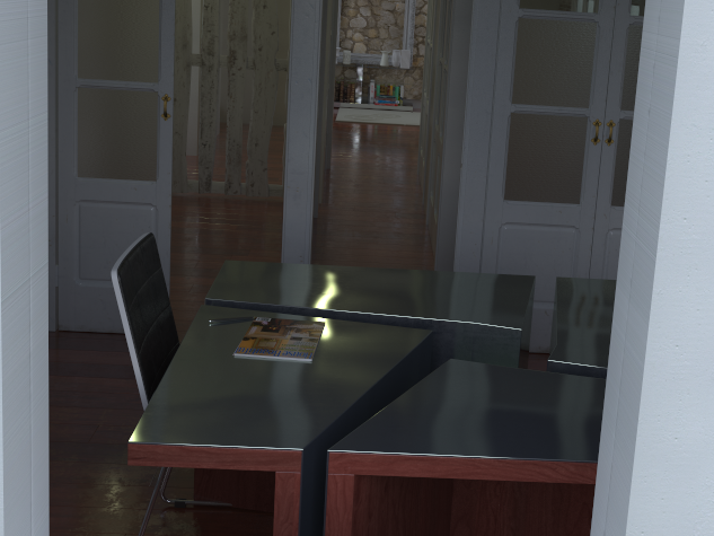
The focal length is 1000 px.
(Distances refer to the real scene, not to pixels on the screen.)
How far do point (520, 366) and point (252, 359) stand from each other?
0.96 m

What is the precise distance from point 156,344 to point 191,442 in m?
0.67

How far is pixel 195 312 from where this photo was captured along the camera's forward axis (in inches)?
202

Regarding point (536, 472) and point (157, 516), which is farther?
point (157, 516)

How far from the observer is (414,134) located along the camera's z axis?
10.8 meters

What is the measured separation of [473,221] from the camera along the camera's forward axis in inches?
181

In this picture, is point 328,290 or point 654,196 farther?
point 328,290

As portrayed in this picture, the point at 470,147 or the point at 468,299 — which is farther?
the point at 470,147

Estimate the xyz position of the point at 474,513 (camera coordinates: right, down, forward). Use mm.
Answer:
(341, 705, 2966)

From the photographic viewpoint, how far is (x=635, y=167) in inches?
62.0

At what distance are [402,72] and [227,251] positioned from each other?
709 centimetres

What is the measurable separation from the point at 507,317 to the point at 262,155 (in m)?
4.45

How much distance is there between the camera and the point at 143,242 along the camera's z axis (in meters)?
3.02

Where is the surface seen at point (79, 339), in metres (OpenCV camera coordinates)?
(-1.27, 0.32, 4.73)

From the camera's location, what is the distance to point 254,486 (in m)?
3.34

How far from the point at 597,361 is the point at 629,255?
140 centimetres

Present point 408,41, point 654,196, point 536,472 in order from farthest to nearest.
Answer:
point 408,41, point 536,472, point 654,196

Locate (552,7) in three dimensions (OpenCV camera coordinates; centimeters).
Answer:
(87, -116, 433)

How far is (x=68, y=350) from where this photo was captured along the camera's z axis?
4.59 metres

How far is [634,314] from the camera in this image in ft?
5.12

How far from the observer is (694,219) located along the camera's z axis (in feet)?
5.39

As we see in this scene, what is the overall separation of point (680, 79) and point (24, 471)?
48.2 inches

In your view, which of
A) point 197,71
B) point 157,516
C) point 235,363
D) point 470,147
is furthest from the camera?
point 197,71
